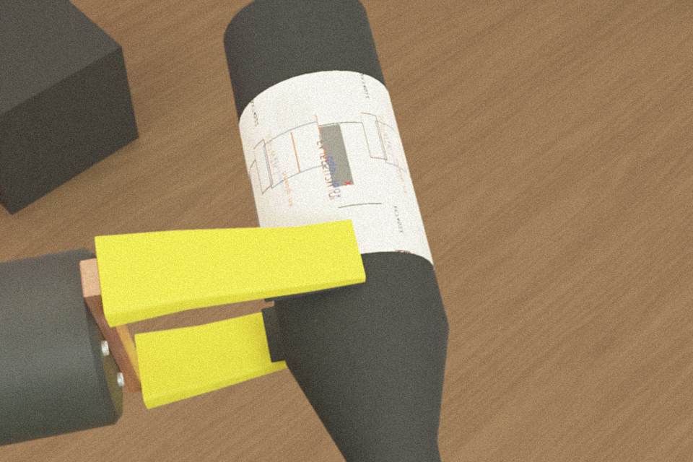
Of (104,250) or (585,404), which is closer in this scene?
(104,250)

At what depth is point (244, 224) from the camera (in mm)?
1921

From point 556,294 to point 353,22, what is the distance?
1.46 metres

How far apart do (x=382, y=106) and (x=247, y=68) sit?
54 mm

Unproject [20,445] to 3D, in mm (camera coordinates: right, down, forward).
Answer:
(-480, 316, 1661)

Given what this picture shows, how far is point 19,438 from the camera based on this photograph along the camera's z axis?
1.265 feet

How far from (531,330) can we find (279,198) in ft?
4.73

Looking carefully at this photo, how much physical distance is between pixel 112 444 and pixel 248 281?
1.37 m

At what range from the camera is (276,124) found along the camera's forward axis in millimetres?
414

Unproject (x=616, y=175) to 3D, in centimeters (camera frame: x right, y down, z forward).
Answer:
(48.0, -9.9, 200.3)

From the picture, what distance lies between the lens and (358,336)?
0.38 m

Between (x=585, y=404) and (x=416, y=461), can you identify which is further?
(x=585, y=404)

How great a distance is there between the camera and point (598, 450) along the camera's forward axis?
1673 mm

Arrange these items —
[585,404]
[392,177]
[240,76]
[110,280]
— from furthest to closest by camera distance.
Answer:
[585,404] → [240,76] → [392,177] → [110,280]

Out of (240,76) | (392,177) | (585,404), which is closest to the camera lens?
(392,177)

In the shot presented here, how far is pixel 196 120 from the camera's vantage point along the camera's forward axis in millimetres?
2066

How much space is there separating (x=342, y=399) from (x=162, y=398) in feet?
0.30

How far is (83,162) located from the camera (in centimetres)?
196.7

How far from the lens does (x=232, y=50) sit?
1.449ft

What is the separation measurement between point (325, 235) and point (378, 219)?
0.078 ft

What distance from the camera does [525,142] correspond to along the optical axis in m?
2.05

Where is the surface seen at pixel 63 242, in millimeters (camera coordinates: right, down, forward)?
(-475, 20, 1890)
